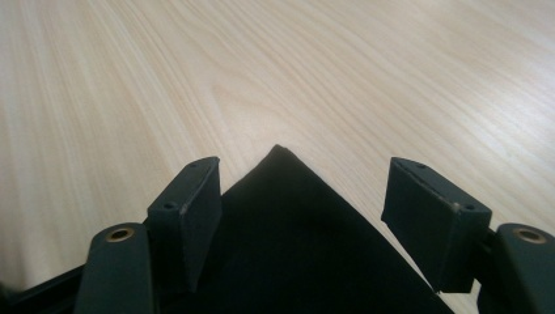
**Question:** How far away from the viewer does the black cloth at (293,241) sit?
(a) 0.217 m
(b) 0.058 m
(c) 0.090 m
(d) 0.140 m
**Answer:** d

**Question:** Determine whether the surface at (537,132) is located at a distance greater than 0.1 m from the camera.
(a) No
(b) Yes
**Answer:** b

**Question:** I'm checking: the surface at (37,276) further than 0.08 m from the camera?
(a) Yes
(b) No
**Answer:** a

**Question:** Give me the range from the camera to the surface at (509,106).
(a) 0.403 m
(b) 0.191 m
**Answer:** b

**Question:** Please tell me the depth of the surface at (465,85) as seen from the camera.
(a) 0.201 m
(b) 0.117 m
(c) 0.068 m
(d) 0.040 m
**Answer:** a

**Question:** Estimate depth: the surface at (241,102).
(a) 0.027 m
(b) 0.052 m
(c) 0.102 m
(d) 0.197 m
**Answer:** d

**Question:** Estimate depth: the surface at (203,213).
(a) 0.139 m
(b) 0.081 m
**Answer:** b

